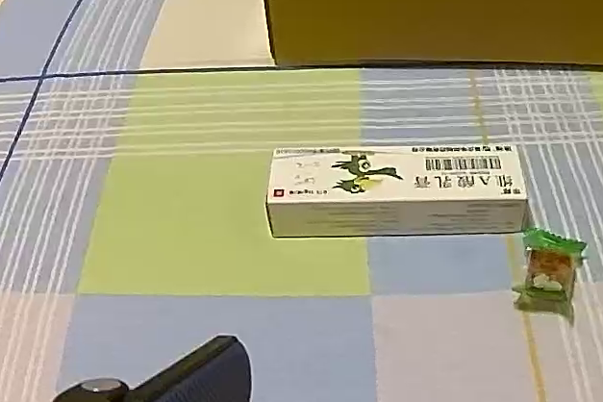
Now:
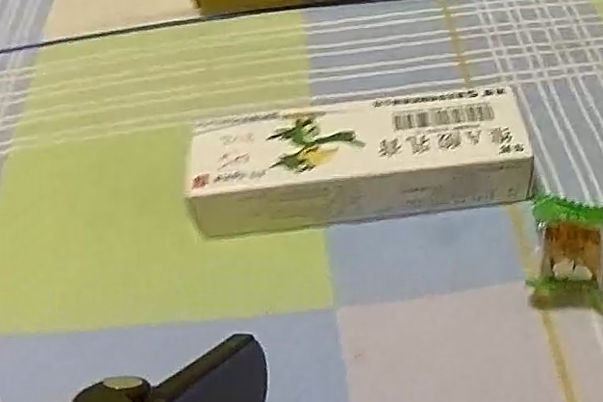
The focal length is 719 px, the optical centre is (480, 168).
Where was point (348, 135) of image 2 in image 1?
[391, 170]
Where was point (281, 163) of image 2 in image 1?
[340, 186]
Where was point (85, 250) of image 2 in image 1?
[178, 237]
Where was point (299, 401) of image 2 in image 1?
[339, 359]
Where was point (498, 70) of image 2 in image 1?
[509, 132]
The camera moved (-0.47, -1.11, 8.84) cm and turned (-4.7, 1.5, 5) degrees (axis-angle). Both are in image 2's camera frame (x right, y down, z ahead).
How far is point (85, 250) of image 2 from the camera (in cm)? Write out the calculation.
Same point in image 1: (178, 237)
Lens distortion: too large to triangulate
Depth ≈ 24.5 cm
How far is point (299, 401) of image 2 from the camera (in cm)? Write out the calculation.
Same point in image 1: (339, 359)
Lens distortion: too large to triangulate
Depth ≈ 21.6 cm
